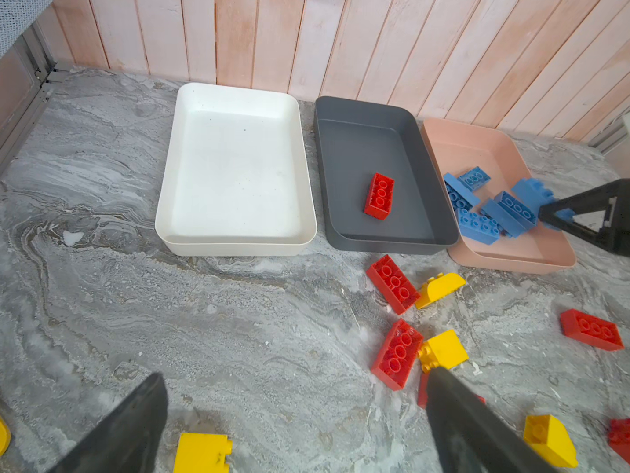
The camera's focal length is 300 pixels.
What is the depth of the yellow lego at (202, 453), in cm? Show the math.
True size ≈ 4.1 cm
Edges: (176, 452), (228, 455)
Apparent size = sqrt((228 - 176)^2 + (455 - 452)^2) = 52 px
Distance = focal length * true size / apparent size = 300 * 4.1 / 52 = 23.7 cm
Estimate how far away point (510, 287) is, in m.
0.43
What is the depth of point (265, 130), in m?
0.49
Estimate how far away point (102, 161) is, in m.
0.40
